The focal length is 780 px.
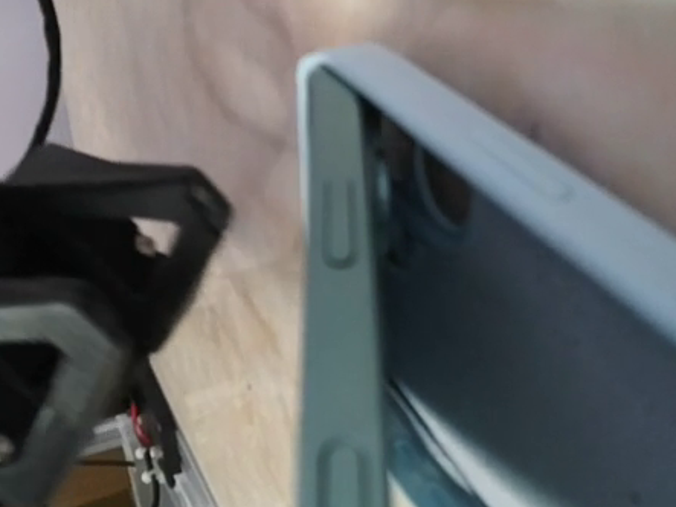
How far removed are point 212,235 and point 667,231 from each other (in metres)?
0.11

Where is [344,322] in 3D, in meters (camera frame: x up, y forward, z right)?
(-0.007, 0.082, 0.001)

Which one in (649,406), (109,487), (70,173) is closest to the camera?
(649,406)

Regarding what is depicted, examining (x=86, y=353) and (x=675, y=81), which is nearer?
(x=675, y=81)

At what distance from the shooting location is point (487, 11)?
10.8 centimetres

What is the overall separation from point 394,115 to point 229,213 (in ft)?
0.25

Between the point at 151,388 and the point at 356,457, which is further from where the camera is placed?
the point at 151,388

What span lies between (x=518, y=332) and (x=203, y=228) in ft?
0.27

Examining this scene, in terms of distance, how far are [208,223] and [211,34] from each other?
0.08m

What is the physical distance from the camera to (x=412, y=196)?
0.13m

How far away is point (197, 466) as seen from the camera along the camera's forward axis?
450 millimetres

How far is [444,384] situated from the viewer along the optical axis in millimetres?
135

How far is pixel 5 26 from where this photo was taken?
61.6 cm

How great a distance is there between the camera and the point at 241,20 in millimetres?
200

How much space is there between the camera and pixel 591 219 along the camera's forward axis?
8.0 centimetres

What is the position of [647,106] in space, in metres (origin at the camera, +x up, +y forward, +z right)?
(0.017, 0.086, 0.036)

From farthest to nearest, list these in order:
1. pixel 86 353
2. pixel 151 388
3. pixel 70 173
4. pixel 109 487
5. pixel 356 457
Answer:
pixel 109 487 → pixel 151 388 → pixel 70 173 → pixel 86 353 → pixel 356 457

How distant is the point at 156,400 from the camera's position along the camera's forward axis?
0.50 meters

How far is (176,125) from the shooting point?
0.953 feet

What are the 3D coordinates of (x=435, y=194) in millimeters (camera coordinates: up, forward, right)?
(10, 126, 16)

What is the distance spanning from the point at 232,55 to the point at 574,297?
0.461ft

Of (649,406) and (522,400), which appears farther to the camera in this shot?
(522,400)

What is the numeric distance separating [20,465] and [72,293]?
0.201 feet
